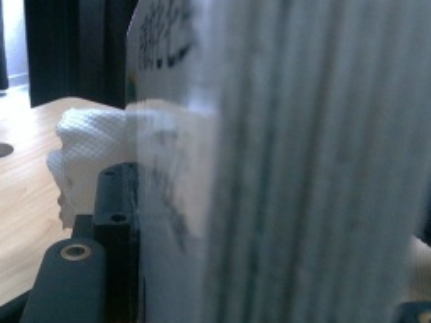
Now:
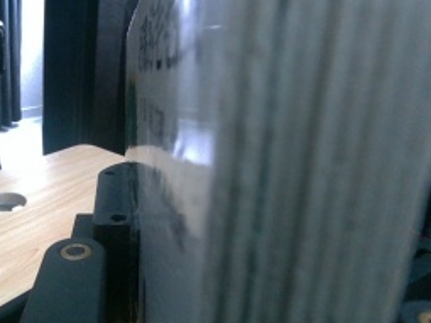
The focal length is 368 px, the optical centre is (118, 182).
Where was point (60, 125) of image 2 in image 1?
[46, 84]
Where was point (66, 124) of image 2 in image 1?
[53, 81]
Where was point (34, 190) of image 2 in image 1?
[21, 139]
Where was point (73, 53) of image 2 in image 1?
[55, 11]
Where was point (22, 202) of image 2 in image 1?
[10, 150]
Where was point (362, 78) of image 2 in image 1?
on the gripper
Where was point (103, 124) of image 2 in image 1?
[91, 84]
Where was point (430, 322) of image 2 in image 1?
on the gripper
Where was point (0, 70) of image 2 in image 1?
out of view
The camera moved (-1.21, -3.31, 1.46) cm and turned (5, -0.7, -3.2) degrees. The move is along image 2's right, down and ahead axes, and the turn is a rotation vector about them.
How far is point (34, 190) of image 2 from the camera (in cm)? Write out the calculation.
In image 1: (21, 139)
Lens distortion: small
Corrected for the turn = (21, 139) rotated by (-5, 0.7, 3.2) degrees = (28, 166)
Parallax in y = 166 - 190 = -24 px
Pixels from centre = 166 - 182 = -16 px
Depth = (focal length * move down - pixels from centre * move ahead) / parallax = (368 * (-3.31) - (-16) * 1.46) / (-24) = (-1218.08 - (-23.36)) / (-24) = -1194.72 / (-24) = 49.8 cm
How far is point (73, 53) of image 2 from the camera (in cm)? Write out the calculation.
In image 1: (55, 11)
Lens distortion: small
Corrected for the turn = (55, 11) rotated by (-5, 0.7, 3.2) degrees = (70, 46)
Parallax in y = 46 - 53 = -7 px, too small to triangulate
Depth by eye ~ 135.0 cm
